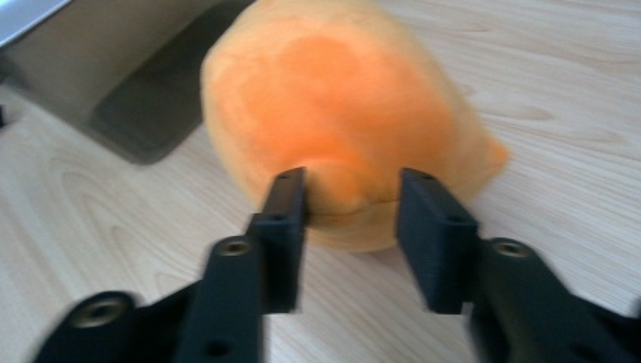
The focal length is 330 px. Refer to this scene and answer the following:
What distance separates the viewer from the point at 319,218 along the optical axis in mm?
117

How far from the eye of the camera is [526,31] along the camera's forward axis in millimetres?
243

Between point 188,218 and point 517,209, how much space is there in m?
0.206

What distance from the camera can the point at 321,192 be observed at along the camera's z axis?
0.112m

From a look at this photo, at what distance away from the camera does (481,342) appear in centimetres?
6.7

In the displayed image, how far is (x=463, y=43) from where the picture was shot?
0.823 feet

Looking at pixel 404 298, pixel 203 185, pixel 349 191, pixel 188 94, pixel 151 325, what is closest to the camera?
pixel 151 325

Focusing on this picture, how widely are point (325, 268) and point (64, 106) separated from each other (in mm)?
316

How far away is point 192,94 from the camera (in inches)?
11.47

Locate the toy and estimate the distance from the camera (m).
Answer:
[340,114], 0.132 m

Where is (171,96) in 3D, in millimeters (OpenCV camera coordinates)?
(-135, -77, 298)

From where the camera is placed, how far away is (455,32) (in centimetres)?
25.8

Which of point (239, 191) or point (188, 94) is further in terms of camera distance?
point (188, 94)

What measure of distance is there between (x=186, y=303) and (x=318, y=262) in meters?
0.129

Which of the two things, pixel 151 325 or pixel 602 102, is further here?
pixel 602 102

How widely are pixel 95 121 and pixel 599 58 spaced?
1.328ft

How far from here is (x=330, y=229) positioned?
0.403ft

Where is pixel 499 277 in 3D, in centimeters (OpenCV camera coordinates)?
(3.5, 1.9, 6.3)
